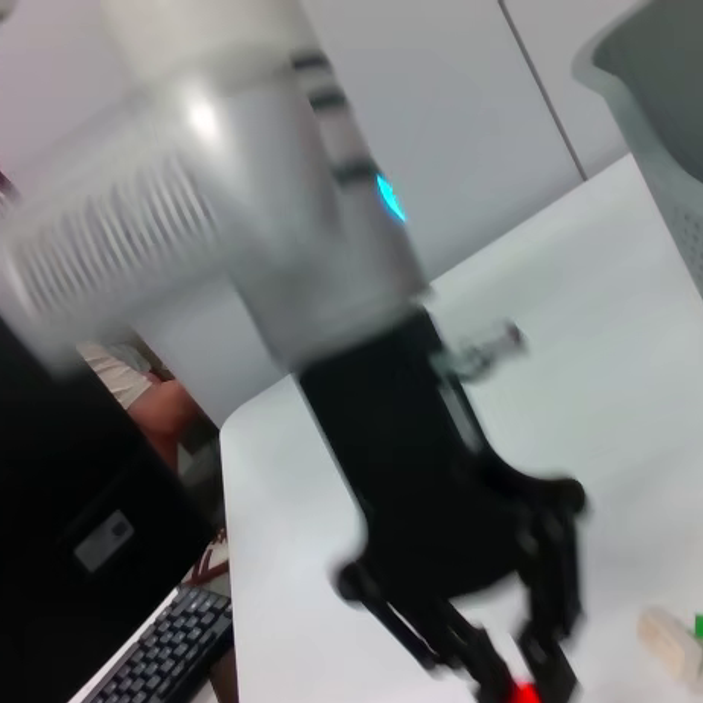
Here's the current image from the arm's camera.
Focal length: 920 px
**Question:** Judging by the photo, is the keyboard at <160, 673> more to the left or more to the right than the small white block at <668, 639>?
**Answer:** left

**Question:** The small white block at <668, 639> doesn't move, so does the keyboard at <160, 673> have to travel farther from the camera or closer to the camera to get to it?
**Answer:** closer

**Question:** Is the measured width of the small white block at <668, 639> below 3 cm?
**Answer:** yes

